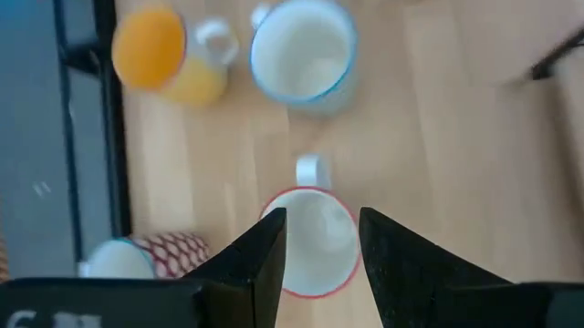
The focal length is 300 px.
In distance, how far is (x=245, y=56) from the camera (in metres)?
0.366

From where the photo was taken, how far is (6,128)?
0.484m

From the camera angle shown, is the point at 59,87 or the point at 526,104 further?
the point at 59,87

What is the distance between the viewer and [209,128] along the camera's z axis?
37.7 centimetres

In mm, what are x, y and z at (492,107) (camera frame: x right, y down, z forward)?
(192, -58, 284)

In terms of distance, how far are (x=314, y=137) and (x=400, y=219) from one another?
0.418 ft

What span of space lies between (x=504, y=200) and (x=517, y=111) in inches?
3.39

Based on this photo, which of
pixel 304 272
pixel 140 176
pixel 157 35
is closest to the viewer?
pixel 304 272

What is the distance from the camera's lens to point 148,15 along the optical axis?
0.960 feet

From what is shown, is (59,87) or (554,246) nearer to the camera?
(554,246)

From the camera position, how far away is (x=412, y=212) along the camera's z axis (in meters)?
0.302

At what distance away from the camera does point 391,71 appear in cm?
31.3

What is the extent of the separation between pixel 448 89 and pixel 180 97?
275 millimetres

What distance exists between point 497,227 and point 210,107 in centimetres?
34.5

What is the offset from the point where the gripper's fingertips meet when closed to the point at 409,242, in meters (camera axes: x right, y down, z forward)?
(0.020, 0.001, -0.033)

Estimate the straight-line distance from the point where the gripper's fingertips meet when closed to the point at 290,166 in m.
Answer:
0.235

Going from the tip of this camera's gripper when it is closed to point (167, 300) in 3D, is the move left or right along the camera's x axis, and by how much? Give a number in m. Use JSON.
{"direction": "left", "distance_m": 0.026}

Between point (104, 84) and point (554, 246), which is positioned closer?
point (554, 246)

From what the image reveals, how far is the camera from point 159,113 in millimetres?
400

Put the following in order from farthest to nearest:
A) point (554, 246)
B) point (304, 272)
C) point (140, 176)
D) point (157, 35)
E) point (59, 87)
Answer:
point (59, 87), point (140, 176), point (157, 35), point (554, 246), point (304, 272)

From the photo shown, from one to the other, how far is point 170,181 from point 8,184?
315 millimetres

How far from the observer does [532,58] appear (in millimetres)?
275

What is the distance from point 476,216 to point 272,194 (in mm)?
213

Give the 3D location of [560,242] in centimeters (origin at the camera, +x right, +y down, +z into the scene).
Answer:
(24.1, 6.8, 26.4)

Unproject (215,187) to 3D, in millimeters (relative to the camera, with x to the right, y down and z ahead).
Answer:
(-99, 25, 371)

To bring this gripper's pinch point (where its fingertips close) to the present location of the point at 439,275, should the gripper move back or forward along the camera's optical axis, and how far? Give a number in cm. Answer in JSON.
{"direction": "back", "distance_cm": 5.0}

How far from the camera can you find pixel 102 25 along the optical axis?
1.348ft
